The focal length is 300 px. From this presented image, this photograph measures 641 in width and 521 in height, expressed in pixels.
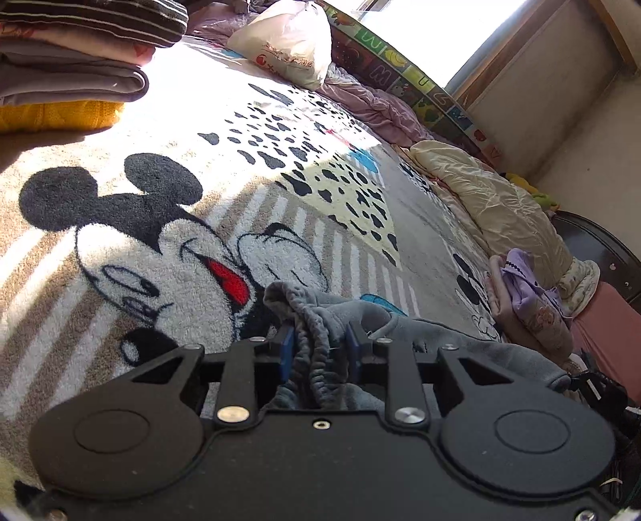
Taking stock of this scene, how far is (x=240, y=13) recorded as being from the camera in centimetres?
91.1

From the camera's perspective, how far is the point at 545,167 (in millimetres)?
1588

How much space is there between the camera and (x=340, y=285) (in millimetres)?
265

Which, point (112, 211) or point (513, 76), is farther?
point (513, 76)

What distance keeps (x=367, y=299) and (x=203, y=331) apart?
16.6 cm

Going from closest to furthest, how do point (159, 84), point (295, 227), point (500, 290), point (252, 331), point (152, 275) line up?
point (152, 275) < point (252, 331) < point (295, 227) < point (159, 84) < point (500, 290)

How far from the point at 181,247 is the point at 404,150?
1153 mm

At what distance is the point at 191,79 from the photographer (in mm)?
407

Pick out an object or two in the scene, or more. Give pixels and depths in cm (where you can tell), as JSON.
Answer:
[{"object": "white plastic bag", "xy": [288, 40], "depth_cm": 83.0}, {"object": "grey fleece garment", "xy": [440, 340]}, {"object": "alphabet mat", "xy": [404, 67], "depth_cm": 134.1}, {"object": "cream quilt", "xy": [492, 200], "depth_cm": 90.3}, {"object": "cartoon-mouse blanket", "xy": [119, 200], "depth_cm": 17.0}]

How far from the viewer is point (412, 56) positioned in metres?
1.400

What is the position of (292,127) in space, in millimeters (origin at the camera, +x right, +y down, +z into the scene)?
(-53, -240, 511)

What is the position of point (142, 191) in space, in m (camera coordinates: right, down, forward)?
(-0.134, -0.050, 0.191)

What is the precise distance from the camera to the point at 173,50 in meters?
0.485

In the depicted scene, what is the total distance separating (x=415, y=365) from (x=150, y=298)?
0.137 m

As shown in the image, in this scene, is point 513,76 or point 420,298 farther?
point 513,76

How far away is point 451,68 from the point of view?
142.5cm

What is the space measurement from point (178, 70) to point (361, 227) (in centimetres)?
42.2

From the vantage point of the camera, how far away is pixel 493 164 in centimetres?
163.4
